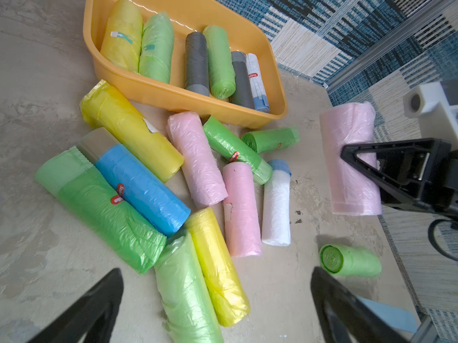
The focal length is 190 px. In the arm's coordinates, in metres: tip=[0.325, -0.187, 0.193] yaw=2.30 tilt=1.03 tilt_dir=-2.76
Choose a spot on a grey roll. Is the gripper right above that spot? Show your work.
Grey roll: at (195, 41)
Spot straight below the gripper: (150, 271)
Gap right in the image ~ 0.019 m
Gap up in the image ~ 0.353 m
Image right, in the arm's axes = (cos(yaw), sin(yaw)) = (cos(2.30), sin(2.30)) = (-0.666, 0.746)
Image up, in the arm's axes = (-sin(yaw), cos(yaw)) = (-0.746, -0.666)
Move = gap right * image right + gap up * image up = 0.019 * (-0.666, 0.746) + 0.353 * (-0.746, -0.666) = (-0.276, -0.221) m
Target = tip + move = (0.325, -0.187) + (-0.276, -0.221) = (0.049, -0.408) m
Distance to move = sqrt((-0.276)**2 + (-0.221)**2) = 0.354 m
Lined up (within 0.02 m)? 0.354 >= 0.02, so no
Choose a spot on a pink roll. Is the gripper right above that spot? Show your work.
Pink roll: at (243, 241)
Spot straight below the gripper: (150, 271)
Gap right in the image ~ 0.114 m
Gap up in the image ~ 0.034 m
Image right, in the arm's axes = (cos(yaw), sin(yaw)) = (cos(2.30), sin(2.30)) = (-0.666, 0.746)
Image up, in the arm's axes = (-sin(yaw), cos(yaw)) = (-0.746, -0.666)
Move = gap right * image right + gap up * image up = 0.114 * (-0.666, 0.746) + 0.034 * (-0.746, -0.666) = (-0.101, 0.062) m
Target = tip + move = (0.325, -0.187) + (-0.101, 0.062) = (0.224, -0.125) m
Distance to move = sqrt((-0.101)**2 + 0.062**2) = 0.119 m
Lined up (within 0.02 m)? 0.119 >= 0.02, so no
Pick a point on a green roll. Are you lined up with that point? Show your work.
Green roll: at (67, 175)
Spot straight below the gripper: (150, 271)
Gap right in the image ~ -0.097 m
Gap up in the image ~ 0.080 m
Image right, in the arm's axes = (cos(yaw), sin(yaw)) = (cos(2.30), sin(2.30)) = (-0.666, 0.746)
Image up, in the arm's axes = (-sin(yaw), cos(yaw)) = (-0.746, -0.666)
Move = gap right * image right + gap up * image up = -0.097 * (-0.666, 0.746) + 0.080 * (-0.746, -0.666) = (0.005, -0.126) m
Target = tip + move = (0.325, -0.187) + (0.005, -0.126) = (0.330, -0.313) m
Distance to move = sqrt(0.005**2 + (-0.126)**2) = 0.126 m
Lined up (within 0.02 m)? 0.126 >= 0.02, so no
